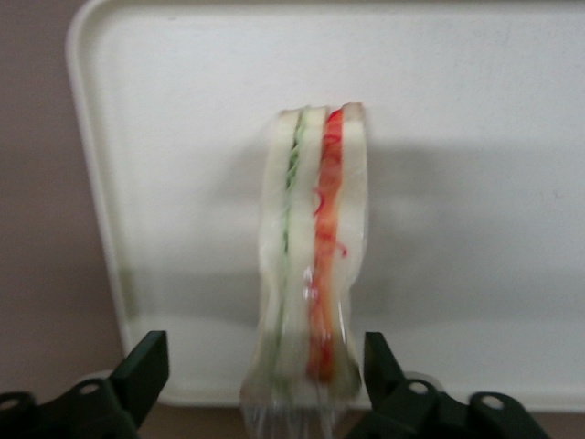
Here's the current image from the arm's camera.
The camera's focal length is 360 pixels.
wrist-cam end effector alignment to the sandwich: 1.9 cm to the right; 4.1 cm up.
depth to the sandwich: 14.7 cm.
